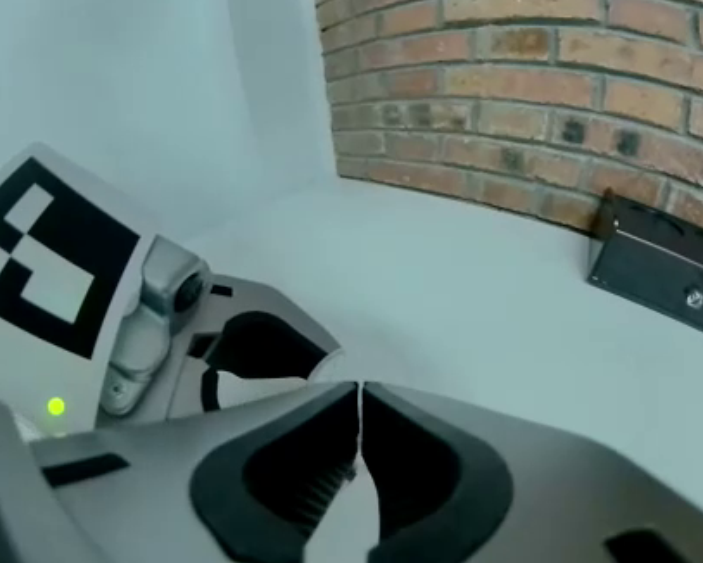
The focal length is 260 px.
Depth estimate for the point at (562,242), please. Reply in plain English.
It's about 0.301 meters away.
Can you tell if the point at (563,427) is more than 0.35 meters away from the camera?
No
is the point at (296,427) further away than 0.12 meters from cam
No
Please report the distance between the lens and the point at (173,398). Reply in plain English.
Roughly 0.089 meters.
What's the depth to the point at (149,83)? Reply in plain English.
Approximately 0.321 meters.
